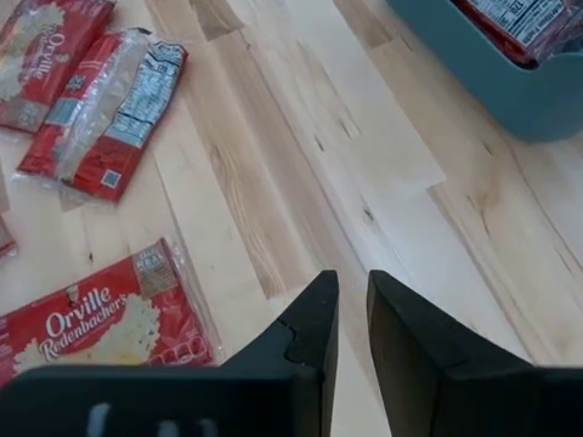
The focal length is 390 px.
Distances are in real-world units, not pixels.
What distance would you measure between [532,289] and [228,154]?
270mm

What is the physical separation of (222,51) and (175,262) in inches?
8.65

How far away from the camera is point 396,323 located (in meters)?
0.076

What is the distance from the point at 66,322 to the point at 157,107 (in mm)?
195

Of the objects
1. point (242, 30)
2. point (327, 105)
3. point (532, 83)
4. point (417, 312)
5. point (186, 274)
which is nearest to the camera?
point (417, 312)

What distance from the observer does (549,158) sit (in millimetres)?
318

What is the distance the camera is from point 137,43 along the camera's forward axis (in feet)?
1.248

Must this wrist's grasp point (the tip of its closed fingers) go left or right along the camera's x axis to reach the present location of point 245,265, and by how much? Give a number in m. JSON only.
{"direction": "left", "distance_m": 0.053}

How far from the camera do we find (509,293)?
0.932 ft

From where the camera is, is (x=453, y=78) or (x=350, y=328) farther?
(x=453, y=78)

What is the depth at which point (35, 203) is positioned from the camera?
14.06 inches

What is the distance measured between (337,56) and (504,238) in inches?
8.96

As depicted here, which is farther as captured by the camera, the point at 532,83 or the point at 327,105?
the point at 327,105

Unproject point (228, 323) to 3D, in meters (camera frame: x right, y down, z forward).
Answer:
(-0.047, 0.080, 0.302)

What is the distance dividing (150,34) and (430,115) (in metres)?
0.278

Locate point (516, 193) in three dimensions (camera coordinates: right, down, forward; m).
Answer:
(0.184, -0.020, 0.311)

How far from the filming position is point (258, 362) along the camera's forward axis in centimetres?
6.0

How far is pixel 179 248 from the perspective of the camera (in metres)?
0.330

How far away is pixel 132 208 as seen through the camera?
0.348m

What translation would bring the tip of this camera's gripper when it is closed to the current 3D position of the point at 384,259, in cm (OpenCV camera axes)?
(5.6, 1.3, 19.7)

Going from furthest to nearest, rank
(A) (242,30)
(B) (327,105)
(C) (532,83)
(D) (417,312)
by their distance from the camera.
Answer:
(A) (242,30), (B) (327,105), (C) (532,83), (D) (417,312)

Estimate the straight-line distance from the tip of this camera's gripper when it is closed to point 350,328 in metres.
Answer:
0.194

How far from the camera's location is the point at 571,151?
318 mm

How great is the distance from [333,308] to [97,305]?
0.902 feet

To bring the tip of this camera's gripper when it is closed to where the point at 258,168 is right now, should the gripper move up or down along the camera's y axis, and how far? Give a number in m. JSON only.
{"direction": "up", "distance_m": 0.063}

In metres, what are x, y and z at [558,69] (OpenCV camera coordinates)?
(0.167, -0.093, 0.236)

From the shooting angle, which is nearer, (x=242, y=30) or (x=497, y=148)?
(x=497, y=148)
